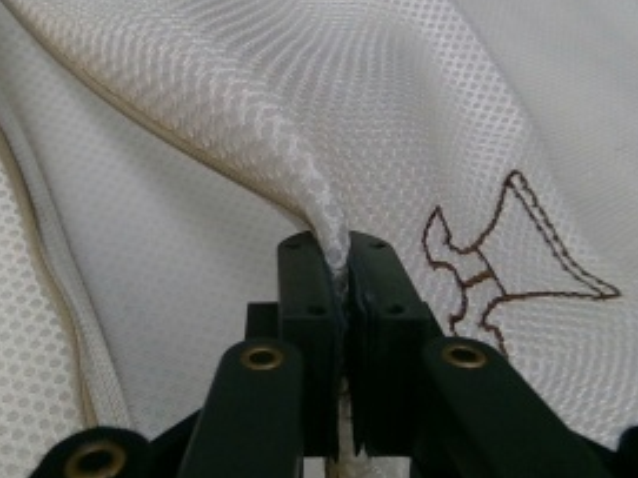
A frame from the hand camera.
If I drew a straight line from the spot at (71,340) to the drawstring at (22,189), how long would it be in cm?
around 5.3 centimetres
If I drew a straight line from the spot at (627,264) to the spot at (269,335), how long would it be in cm?
around 20.2 centimetres
If I drew a straight line from the spot at (366,399) to the spot at (474,60), how long would it be in cm?
around 18.0 centimetres
If I drew a straight line from the spot at (636,319) to the spot at (90,62), how long would it be in cm?
around 22.2 centimetres
